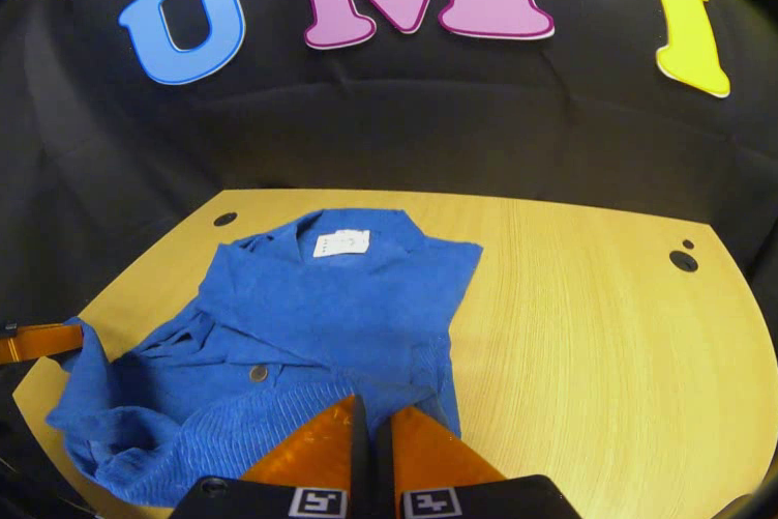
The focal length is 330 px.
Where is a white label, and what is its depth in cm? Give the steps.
Position in the image: (340, 243)
Edges: (314, 245), (369, 239)
Size in pixels = √((369 − 314)² + (245 − 239)²) = 55 px
Actual size ≈ 8.5 cm
Distance = focal length × actual size ÷ size in pixels = 330 × 8.5 ÷ 55 = 51.0 cm
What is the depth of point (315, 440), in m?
0.103
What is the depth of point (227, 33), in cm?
40.6
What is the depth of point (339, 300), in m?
0.379
